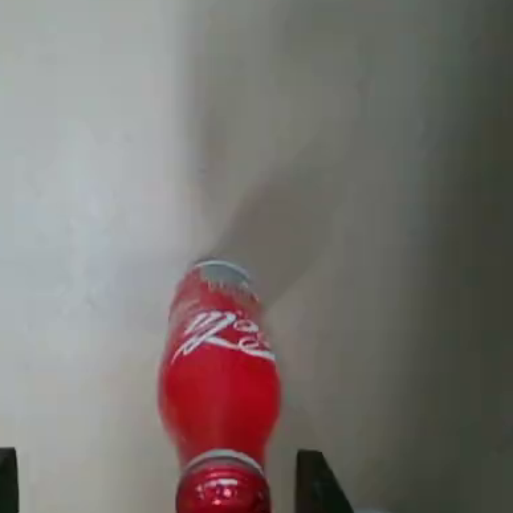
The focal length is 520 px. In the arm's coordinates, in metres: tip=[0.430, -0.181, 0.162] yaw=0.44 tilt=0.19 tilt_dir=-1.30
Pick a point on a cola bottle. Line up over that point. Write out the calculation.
Cola bottle: pixel (216, 369)
Going straight down, the gripper lands at: (171, 386)
Offset right in the image ≈ 0.017 m
Offset up in the image ≈ 0.008 m
Image right, in the arm's axes = (cos(yaw), sin(yaw)) = (cos(0.44), sin(0.44)) = (0.905, 0.426)
Image up, in the arm's axes = (-sin(yaw), cos(yaw)) = (-0.426, 0.905)
Move = offset right * image right + offset up * image up = 0.017 * (0.905, 0.426) + 0.008 * (-0.426, 0.905) = (0.012, 0.014) m
Goal = tip + move = (0.430, -0.181) + (0.012, 0.014) = (0.442, -0.167) m
Length of the move = sqrt(0.012^2 + 0.014^2) = 0.018 m
Lined up before the move (within 0.02 m)? 0.018 < 0.02, so yes
